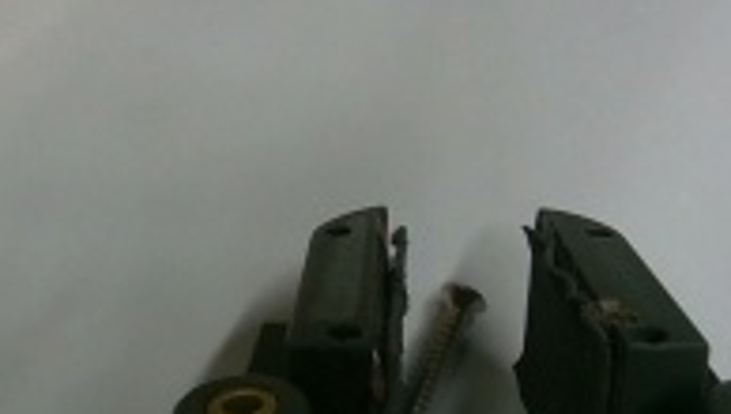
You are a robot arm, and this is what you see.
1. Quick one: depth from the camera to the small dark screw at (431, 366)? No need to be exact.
About 0.11m from the camera.
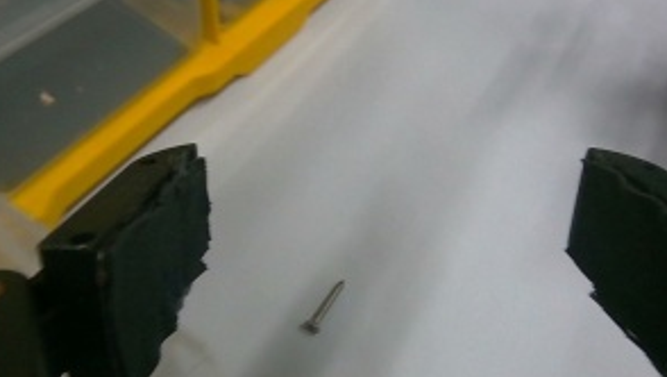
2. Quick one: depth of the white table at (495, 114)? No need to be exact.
About 0.26m from the camera.
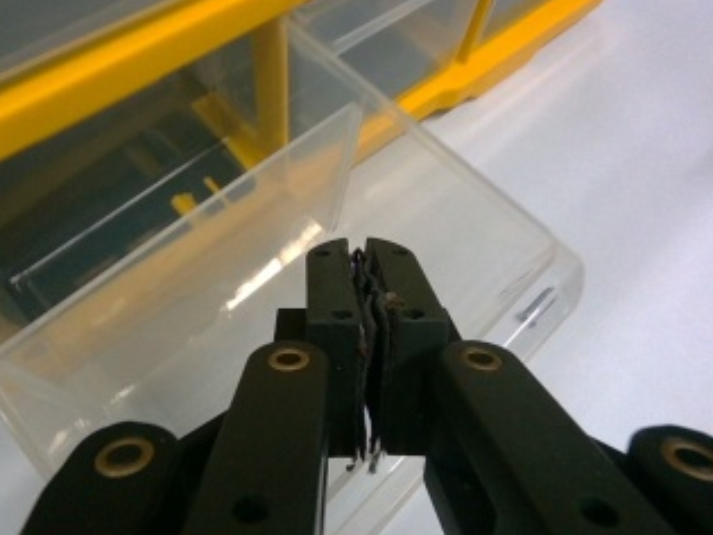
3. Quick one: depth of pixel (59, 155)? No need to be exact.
About 0.20m from the camera.
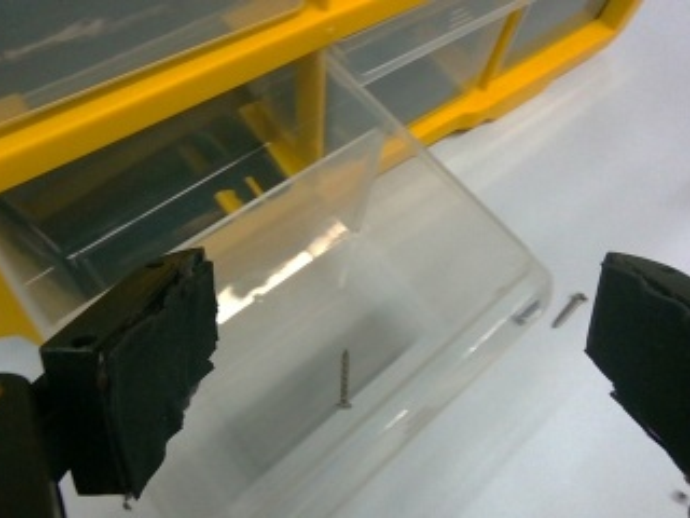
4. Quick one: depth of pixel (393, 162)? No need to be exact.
About 0.17m from the camera.
